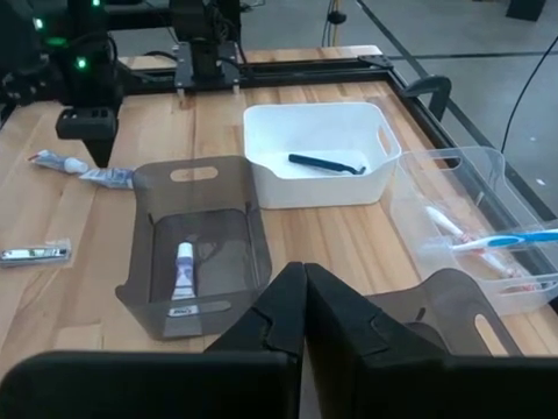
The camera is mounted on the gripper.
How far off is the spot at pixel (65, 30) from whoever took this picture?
about 0.358 m
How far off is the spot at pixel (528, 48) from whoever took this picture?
about 3.193 m
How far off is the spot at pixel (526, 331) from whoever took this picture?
about 0.387 m
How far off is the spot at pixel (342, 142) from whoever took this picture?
about 0.594 m
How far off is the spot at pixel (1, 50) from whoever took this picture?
about 0.332 m
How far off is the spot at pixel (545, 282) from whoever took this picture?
about 0.361 m
